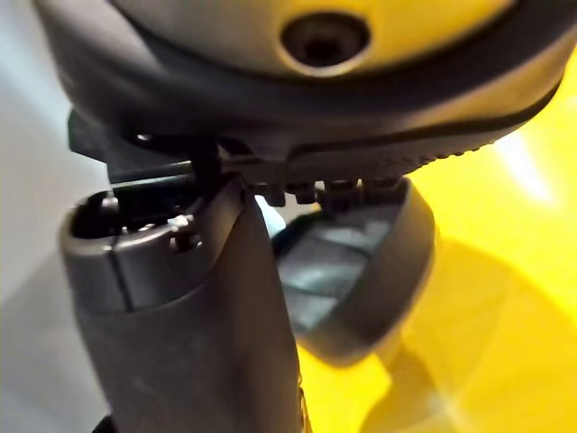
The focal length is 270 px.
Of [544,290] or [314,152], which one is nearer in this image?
[314,152]

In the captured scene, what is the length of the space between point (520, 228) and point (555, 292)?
1.23 inches

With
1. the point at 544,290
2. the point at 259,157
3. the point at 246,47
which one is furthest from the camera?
the point at 544,290

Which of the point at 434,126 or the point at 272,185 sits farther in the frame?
the point at 272,185

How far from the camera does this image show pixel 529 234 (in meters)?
0.130

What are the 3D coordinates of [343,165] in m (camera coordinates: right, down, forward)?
(0.012, -0.014, 0.068)

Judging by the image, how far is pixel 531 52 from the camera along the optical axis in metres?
0.047

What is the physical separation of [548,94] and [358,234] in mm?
105

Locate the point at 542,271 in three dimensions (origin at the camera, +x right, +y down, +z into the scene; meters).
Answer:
(0.113, 0.023, 0.125)

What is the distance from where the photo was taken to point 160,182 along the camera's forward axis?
0.060m

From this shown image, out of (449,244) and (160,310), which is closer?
(160,310)

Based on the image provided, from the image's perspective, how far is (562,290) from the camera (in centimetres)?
12.0

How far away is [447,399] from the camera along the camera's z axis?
134 mm

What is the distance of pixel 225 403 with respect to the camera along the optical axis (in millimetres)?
61

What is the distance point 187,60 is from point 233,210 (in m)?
0.030

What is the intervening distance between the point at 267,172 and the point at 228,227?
0.023m

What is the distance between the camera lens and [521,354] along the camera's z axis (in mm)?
123

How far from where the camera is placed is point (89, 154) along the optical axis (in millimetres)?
86

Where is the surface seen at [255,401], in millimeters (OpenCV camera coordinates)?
(-10, 45, 68)

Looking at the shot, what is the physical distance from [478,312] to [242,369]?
0.132m

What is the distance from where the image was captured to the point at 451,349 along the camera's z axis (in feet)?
0.463

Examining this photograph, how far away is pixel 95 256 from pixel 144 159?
1.00 inches

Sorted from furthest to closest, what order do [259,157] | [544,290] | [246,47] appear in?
[544,290]
[259,157]
[246,47]
